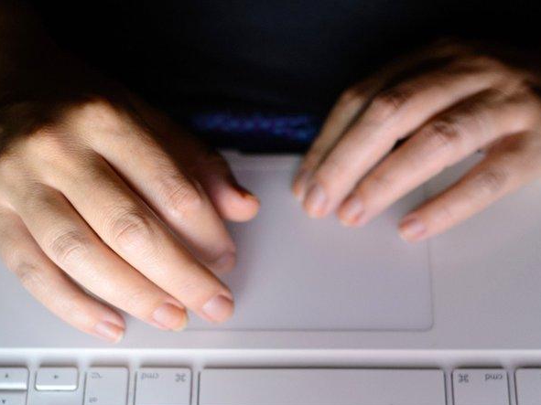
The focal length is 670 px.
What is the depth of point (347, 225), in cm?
26.8
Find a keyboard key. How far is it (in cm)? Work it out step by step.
Pixel: (321, 390)
Edges: (199, 390), (444, 392)
Span in pixels = √((444 - 199)² + (392 - 390)²) = 245 px
True span ≈ 9.1 cm
Depth = focal length × true span / span in pixels = 670 × 9.1 / 245 = 24.9 cm
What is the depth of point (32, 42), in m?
0.274
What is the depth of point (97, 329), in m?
0.247
